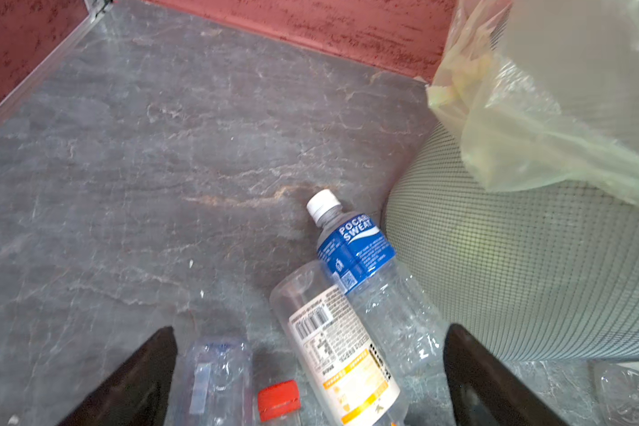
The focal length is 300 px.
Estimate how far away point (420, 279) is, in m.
0.292
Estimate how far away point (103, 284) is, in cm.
26.4
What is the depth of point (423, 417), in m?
0.261
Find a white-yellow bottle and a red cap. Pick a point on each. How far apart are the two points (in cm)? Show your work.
White-yellow bottle: pixel (347, 359), depth: about 22.1 cm
Red cap: pixel (279, 399), depth: about 21.2 cm
Difference in the image plane: about 5.3 cm
Depth difference = 22.1 - 21.2 = 0.9 cm
Distance = sqrt(difference in the image plane^2 + depth difference^2) = sqrt(5.3^2 + 0.9^2) = 5.4 cm
